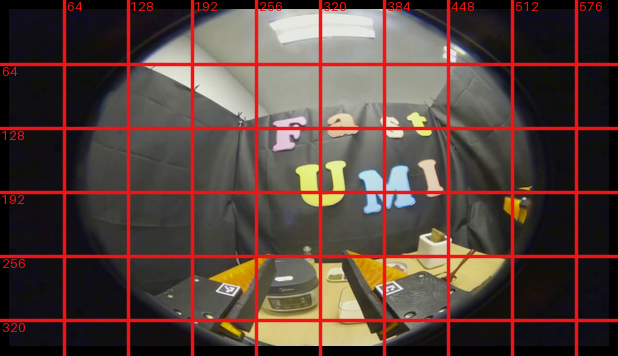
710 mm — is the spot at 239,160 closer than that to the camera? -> nope
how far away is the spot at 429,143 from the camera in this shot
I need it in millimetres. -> around 899 mm
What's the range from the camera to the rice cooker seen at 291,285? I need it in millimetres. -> around 317 mm
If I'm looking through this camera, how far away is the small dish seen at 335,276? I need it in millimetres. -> around 590 mm
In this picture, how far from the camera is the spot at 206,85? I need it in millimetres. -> around 1220 mm
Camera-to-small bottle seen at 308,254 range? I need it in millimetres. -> around 704 mm
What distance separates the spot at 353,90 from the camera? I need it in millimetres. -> around 2302 mm
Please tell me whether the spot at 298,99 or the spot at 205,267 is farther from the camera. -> the spot at 298,99
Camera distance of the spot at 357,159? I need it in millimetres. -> around 1015 mm
